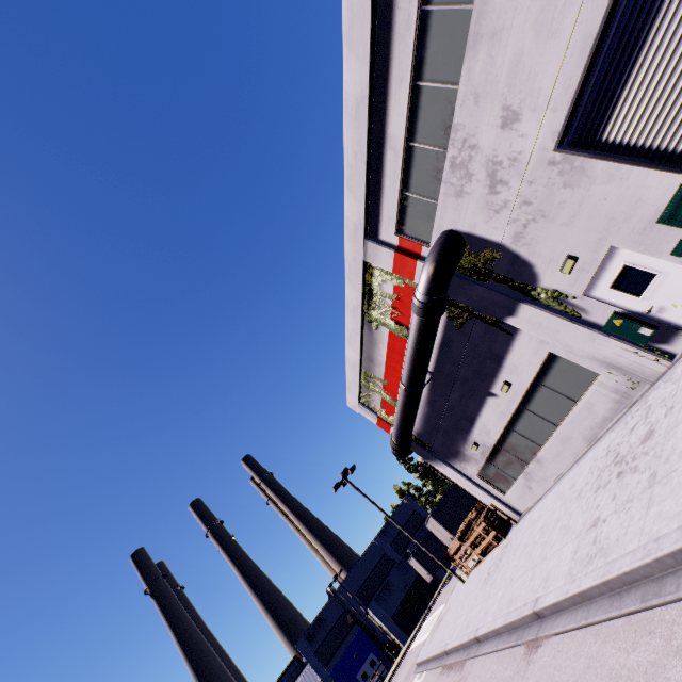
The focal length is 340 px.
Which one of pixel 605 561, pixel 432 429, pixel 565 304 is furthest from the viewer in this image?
pixel 432 429

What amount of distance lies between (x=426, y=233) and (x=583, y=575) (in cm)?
987

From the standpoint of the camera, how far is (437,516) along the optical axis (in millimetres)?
28125

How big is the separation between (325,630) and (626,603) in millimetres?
52218

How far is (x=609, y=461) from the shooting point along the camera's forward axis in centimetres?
848

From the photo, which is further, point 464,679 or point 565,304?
point 464,679

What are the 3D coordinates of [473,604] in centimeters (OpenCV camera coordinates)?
(552, 1098, 1420)

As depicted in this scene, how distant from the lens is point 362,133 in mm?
11008

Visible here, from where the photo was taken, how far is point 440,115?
9516 millimetres

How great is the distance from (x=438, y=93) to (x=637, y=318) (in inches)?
312

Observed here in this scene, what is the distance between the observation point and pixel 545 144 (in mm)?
8172

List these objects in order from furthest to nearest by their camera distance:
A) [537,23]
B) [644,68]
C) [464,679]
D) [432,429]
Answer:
[432,429], [464,679], [537,23], [644,68]

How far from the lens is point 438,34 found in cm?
855

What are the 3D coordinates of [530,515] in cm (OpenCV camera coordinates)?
(770, 709, 1388)

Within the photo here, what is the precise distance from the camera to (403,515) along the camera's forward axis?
54156 mm

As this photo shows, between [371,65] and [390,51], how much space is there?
633mm

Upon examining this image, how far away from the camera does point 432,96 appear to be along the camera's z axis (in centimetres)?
940

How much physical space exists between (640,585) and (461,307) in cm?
875

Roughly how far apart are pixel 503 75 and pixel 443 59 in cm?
171

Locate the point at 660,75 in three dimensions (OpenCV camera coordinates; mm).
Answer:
(6204, -5168, 6629)

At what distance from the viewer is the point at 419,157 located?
416 inches

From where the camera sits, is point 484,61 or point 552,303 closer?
point 484,61

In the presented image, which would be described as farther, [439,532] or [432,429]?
[439,532]
